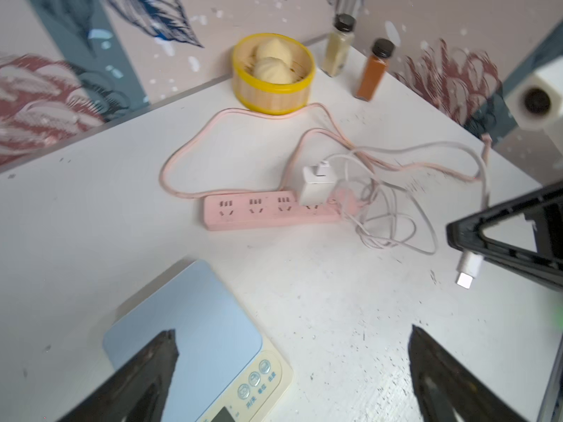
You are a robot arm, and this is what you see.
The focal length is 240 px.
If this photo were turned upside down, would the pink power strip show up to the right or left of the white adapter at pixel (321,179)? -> right
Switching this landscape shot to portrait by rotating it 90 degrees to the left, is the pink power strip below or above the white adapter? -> below
